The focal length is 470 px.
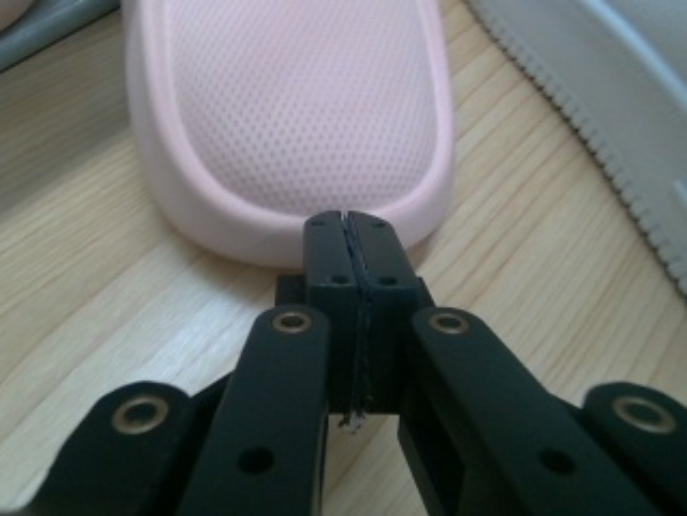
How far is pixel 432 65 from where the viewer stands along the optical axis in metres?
0.126

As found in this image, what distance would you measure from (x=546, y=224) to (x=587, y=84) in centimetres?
4.7

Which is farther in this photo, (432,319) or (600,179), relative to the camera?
(600,179)

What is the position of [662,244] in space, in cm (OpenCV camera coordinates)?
(9.6, -0.4, 14.7)

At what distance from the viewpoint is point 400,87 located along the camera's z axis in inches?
4.41

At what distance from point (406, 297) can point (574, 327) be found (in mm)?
80

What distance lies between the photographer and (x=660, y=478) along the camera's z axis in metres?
0.051

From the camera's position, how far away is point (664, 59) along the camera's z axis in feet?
0.422

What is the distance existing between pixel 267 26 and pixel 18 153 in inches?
3.26

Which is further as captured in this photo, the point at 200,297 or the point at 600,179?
the point at 600,179

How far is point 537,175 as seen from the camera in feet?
0.510

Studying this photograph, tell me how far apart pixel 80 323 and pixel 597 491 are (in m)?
0.113

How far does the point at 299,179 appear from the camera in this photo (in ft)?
0.329

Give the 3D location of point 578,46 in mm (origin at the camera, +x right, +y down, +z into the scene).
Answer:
(73, -66, 149)

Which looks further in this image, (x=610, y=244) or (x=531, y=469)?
(x=610, y=244)

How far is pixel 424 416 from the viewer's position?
0.075 metres

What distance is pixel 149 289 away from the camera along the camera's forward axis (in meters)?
0.120

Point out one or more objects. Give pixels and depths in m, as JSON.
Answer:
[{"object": "pink slipper", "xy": [288, 119], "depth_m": 0.109}]
